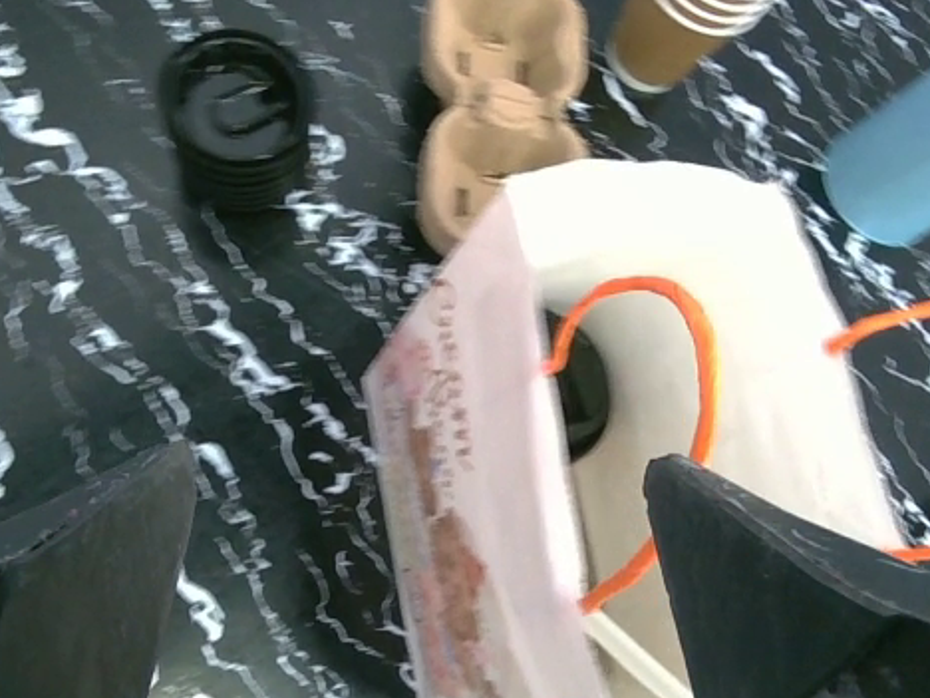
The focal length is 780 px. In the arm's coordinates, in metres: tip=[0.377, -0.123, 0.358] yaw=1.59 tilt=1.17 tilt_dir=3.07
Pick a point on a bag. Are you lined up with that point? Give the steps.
Bag: pixel (503, 531)
Spot straight below the gripper: (306, 559)
Gap right in the image ≈ 0.056 m
Gap up in the image ≈ 0.000 m
Image right, in the arm's axes = (cos(yaw), sin(yaw)) = (cos(1.59), sin(1.59)) = (-0.019, 1.000)
Image up, in the arm's axes = (-sin(yaw), cos(yaw)) = (-1.000, -0.019)
Move = gap right · image right + gap up · image up = 0.056 · (-0.019, 1.000) + 0.000 · (-1.000, -0.019) = (-0.001, 0.056) m
Target = tip + move = (0.377, -0.123) + (-0.001, 0.056) = (0.376, -0.067) m
Distance to move = √((-0.001)² + 0.056²) = 0.056 m
Lined up (within 0.02 m)? 0.056 ≥ 0.02, so no
